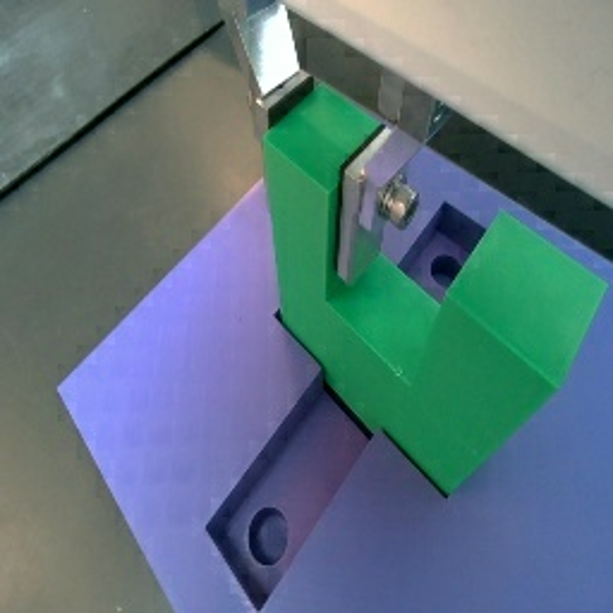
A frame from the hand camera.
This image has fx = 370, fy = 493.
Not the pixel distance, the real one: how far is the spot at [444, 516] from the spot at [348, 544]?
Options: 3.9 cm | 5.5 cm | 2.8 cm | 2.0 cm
3.9 cm
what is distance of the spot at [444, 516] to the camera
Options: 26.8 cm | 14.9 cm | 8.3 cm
14.9 cm
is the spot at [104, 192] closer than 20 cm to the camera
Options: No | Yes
No
